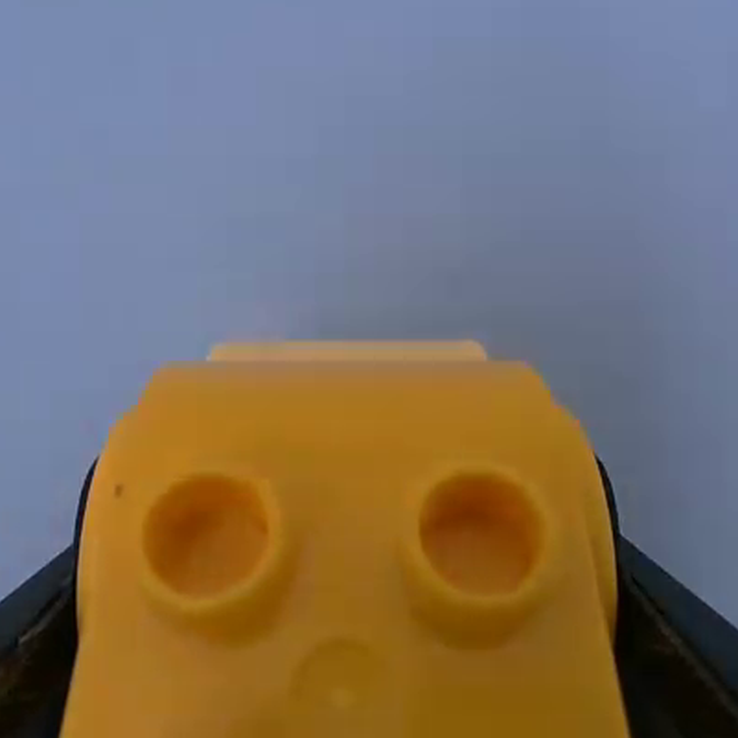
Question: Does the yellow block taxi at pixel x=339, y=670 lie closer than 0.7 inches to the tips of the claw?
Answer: no

